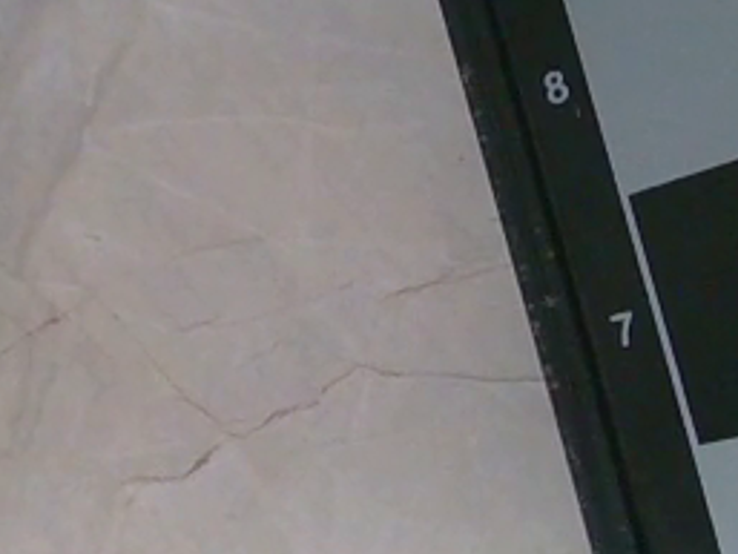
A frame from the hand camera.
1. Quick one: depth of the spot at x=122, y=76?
Approx. 0.268 m.
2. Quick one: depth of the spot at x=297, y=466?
Approx. 0.249 m.
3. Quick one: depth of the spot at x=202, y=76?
Approx. 0.259 m.
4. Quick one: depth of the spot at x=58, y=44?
Approx. 0.276 m.
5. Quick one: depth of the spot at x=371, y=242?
Approx. 0.242 m.
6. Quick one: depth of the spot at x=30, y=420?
Approx. 0.279 m.
